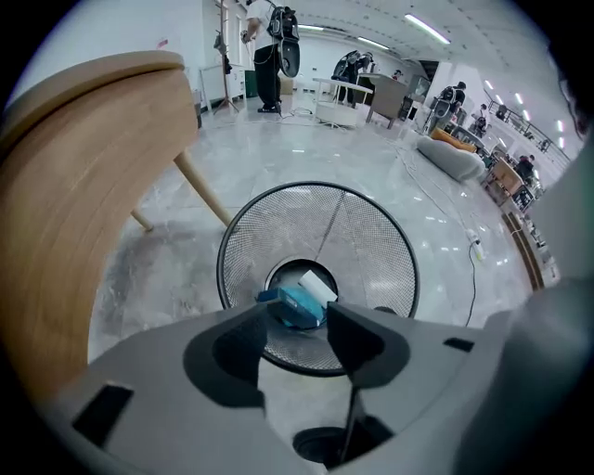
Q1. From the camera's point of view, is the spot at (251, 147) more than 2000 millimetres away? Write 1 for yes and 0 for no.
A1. 0

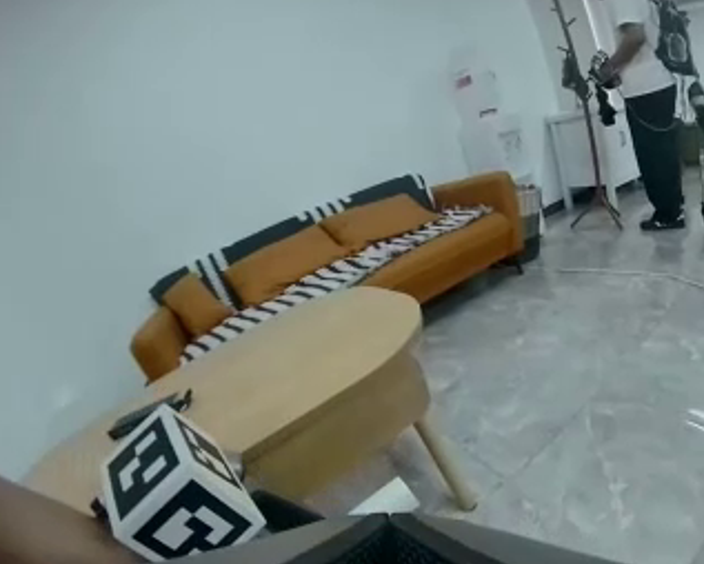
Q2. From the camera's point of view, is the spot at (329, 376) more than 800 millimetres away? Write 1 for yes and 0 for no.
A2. 0

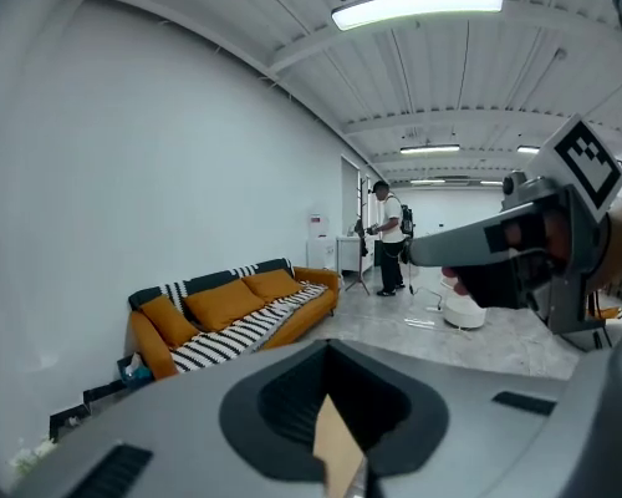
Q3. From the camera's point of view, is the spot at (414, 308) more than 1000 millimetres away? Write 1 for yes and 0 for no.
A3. 1

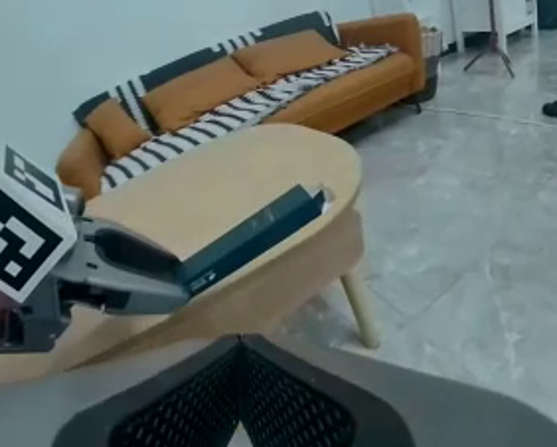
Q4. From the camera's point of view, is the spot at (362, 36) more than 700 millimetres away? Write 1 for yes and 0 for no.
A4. 1

